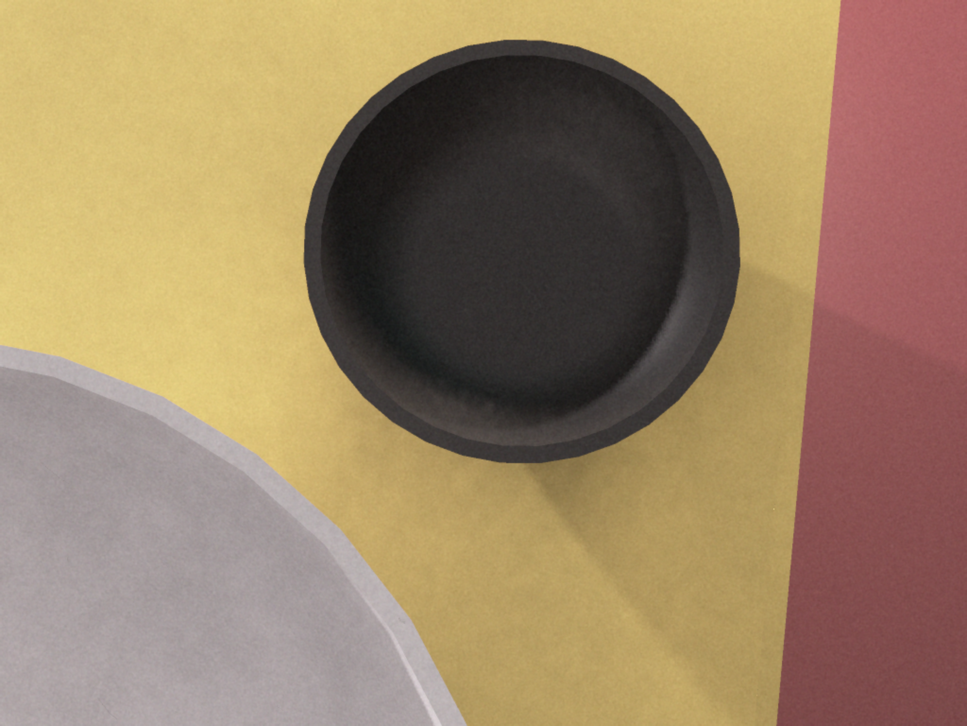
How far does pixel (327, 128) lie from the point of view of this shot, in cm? Around 26.0 cm
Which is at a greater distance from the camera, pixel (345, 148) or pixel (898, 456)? Pixel (898, 456)
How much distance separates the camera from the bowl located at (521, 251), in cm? Around 25.1 cm
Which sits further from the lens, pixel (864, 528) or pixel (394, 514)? Pixel (864, 528)
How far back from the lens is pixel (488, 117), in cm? Around 24.9 cm
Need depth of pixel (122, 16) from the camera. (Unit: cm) Around 26.4 cm
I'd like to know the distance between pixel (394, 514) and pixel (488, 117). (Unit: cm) Around 7.7 cm
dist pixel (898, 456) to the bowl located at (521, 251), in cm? Around 49.6 cm
